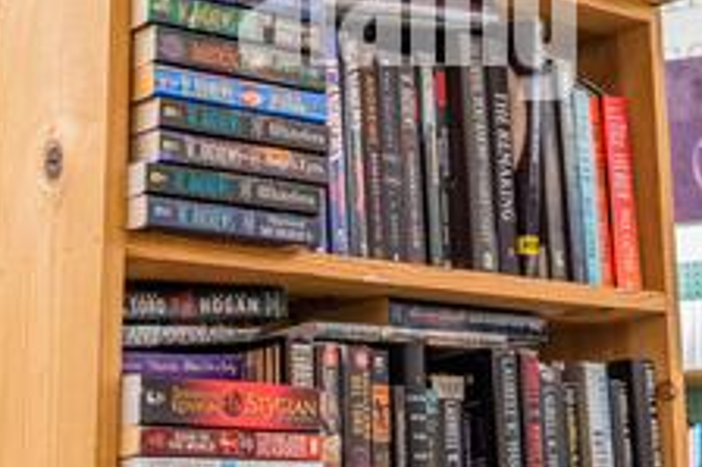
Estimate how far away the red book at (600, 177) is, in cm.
195.7
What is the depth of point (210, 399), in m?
1.492
